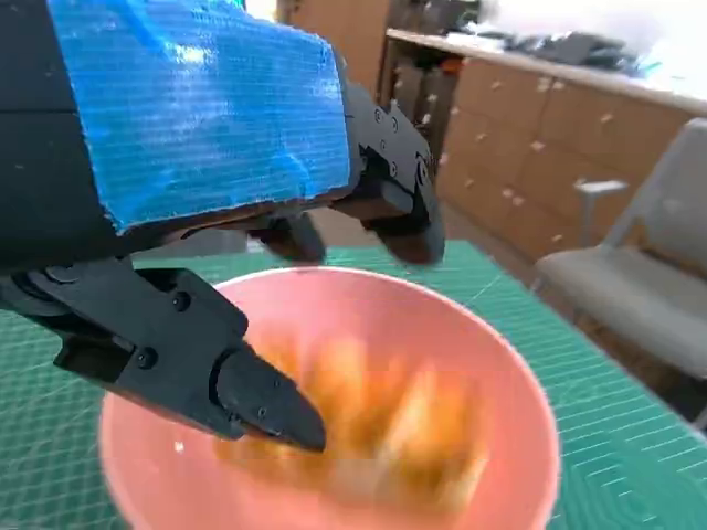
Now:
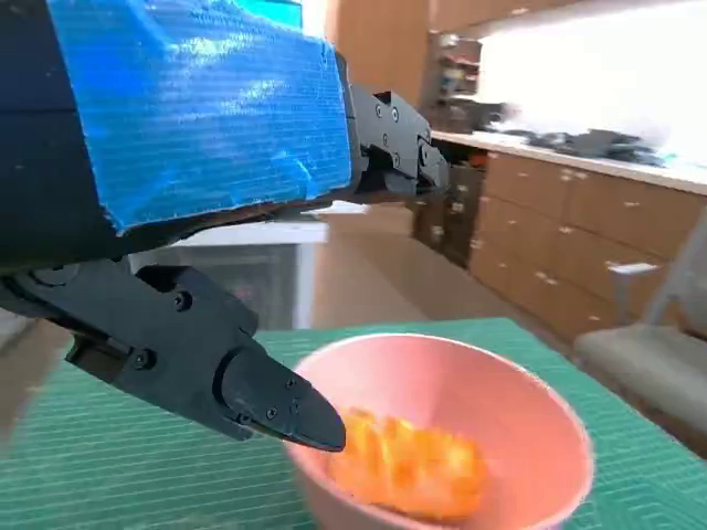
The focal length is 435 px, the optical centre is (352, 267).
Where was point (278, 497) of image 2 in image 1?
hidden
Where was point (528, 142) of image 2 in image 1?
[505, 47]
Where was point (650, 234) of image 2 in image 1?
[622, 152]
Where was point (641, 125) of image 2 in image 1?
[627, 29]
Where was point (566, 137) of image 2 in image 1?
[546, 41]
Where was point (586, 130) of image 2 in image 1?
[568, 33]
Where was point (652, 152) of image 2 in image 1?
[635, 61]
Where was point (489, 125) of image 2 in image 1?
[465, 26]
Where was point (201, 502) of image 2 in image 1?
[31, 498]
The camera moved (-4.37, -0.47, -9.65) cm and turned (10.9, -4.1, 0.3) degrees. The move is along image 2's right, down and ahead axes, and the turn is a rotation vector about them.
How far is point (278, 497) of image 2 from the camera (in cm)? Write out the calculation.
In image 1: hidden, so can't triangulate
Estimated depth ≈ 31.6 cm
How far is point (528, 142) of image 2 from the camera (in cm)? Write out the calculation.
In image 1: (505, 47)
Lens distortion: small
With the camera's turn undone = (505, 47) rotated by (-10.9, 4.1, -0.3) degrees = (527, 138)
Disparity in y = 138 - 142 = -4 px, too small to triangulate
Estimated depth ≈ 258.2 cm
